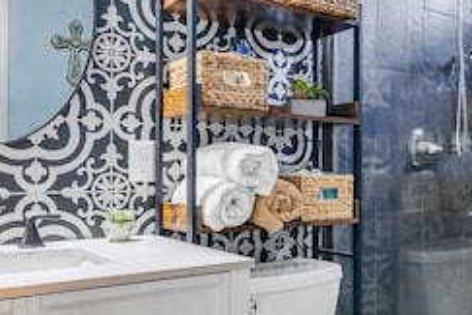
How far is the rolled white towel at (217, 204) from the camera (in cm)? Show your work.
Opposite edges: (173, 190), (251, 217)
Physical size ≈ 22.7 cm
Size in the image = √((251 - 173)² + (217 - 190)²) = 83 px
Focal length ≈ 570 px
Distance = focal length · physical size / size in the image = 570 · 22.7 / 83 = 155.9 cm
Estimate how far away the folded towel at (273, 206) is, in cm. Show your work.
Opposite edges: (277, 179), (277, 232)
Physical size ≈ 16.0 cm
Size in the image = 232 - 179 = 53 px
Distance = focal length · physical size / size in the image = 570 · 16.0 / 53 = 172.1 cm
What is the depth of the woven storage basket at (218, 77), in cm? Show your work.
Opposite edges: (167, 77), (269, 83)
Physical size ≈ 29.0 cm
Size in the image = √((269 - 167)² + (83 - 77)²) = 102 px
Distance = focal length · physical size / size in the image = 570 · 29.0 / 102 = 162.1 cm
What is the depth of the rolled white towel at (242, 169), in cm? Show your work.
Opposite edges: (196, 151), (278, 175)
Physical size ≈ 24.1 cm
Size in the image = √((278 - 196)² + (175 - 151)²) = 85 px
Distance = focal length · physical size / size in the image = 570 · 24.1 / 85 = 161.6 cm
